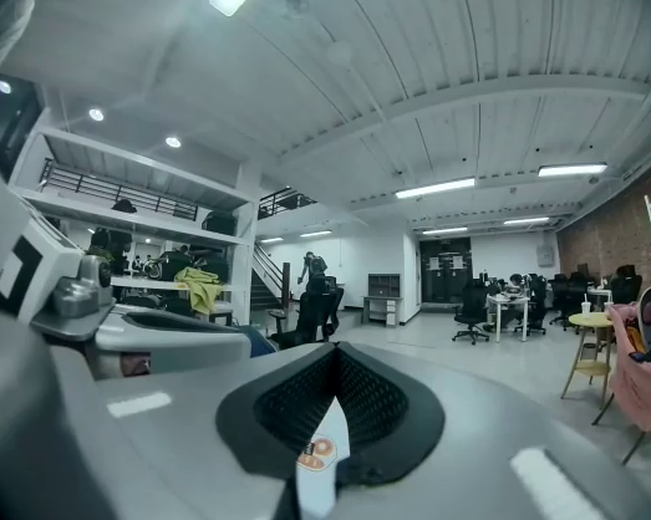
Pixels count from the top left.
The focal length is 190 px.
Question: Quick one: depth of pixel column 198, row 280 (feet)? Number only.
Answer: 4

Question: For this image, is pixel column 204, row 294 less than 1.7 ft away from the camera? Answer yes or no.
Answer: No.

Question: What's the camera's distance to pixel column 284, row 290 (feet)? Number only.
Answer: 17

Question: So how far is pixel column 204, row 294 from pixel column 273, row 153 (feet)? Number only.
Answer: 7

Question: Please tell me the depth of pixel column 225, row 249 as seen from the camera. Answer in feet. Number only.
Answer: 7

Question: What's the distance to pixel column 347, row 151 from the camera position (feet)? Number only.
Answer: 8

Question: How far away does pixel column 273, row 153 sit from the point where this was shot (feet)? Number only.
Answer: 8

